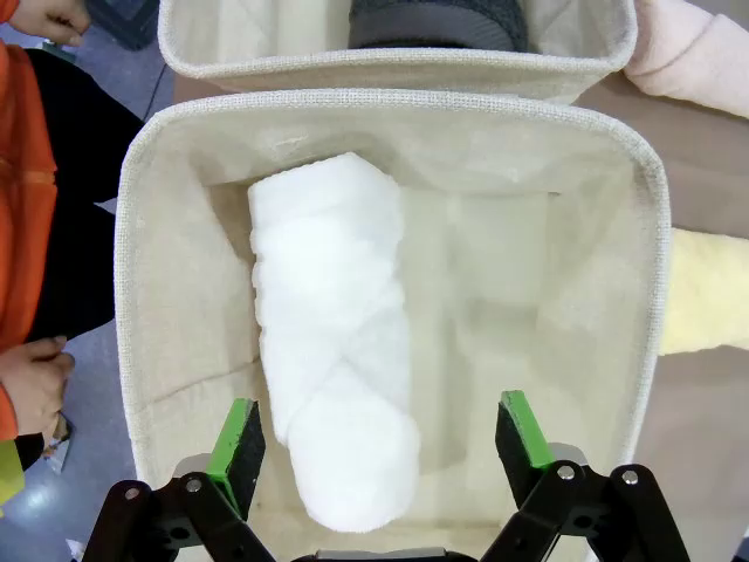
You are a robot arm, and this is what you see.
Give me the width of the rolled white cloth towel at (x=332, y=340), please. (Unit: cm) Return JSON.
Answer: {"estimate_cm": 8.3}
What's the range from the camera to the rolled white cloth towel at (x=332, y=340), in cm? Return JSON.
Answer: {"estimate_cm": 21.7}
